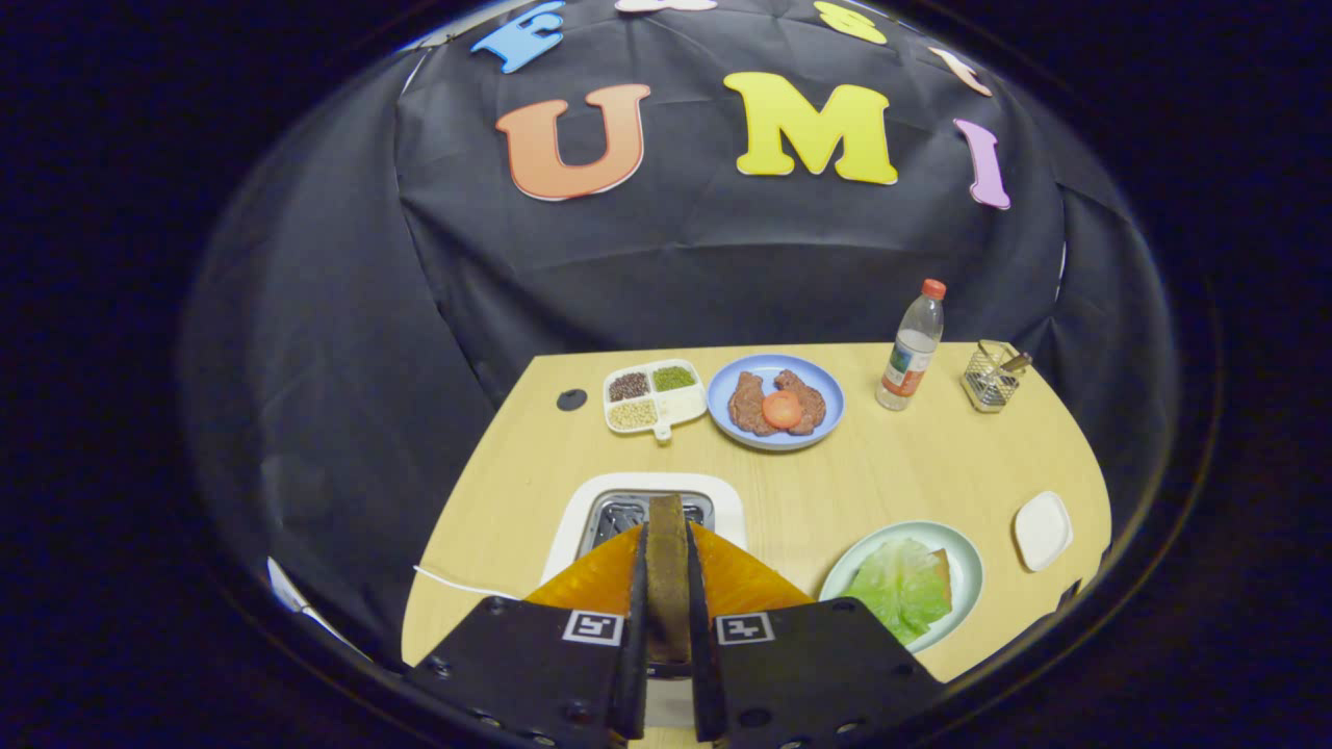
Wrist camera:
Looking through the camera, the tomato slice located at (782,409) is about 45.8 centimetres away.
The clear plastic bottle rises 23.9 centimetres from the work surface.
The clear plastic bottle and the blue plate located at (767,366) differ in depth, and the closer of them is the clear plastic bottle.
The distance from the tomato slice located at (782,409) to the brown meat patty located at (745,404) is 5.6 centimetres.
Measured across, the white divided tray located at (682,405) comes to 16.4 centimetres.
